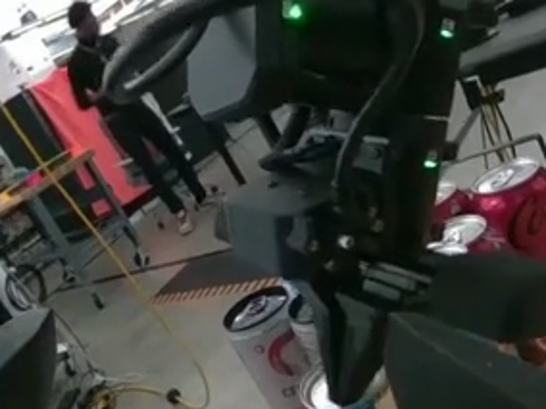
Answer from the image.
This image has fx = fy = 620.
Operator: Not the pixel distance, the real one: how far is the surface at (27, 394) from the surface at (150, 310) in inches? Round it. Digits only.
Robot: 149
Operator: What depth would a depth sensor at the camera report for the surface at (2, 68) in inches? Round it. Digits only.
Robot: 182
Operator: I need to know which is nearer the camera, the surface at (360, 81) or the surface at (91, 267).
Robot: surface at (360, 81)
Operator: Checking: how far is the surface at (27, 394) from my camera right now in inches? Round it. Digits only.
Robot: 3
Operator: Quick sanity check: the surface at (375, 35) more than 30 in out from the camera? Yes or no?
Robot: No.
